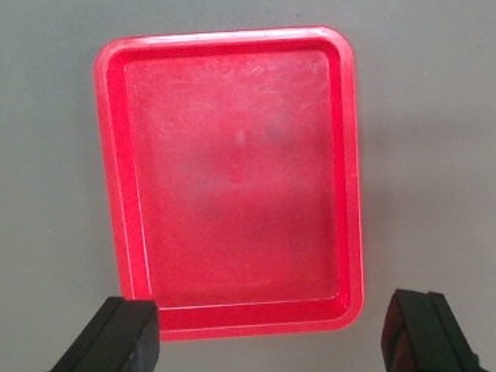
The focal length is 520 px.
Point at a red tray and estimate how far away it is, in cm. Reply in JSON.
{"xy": [229, 128], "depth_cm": 56.6}
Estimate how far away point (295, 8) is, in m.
0.546
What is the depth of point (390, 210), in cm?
58.8
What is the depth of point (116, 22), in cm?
54.4
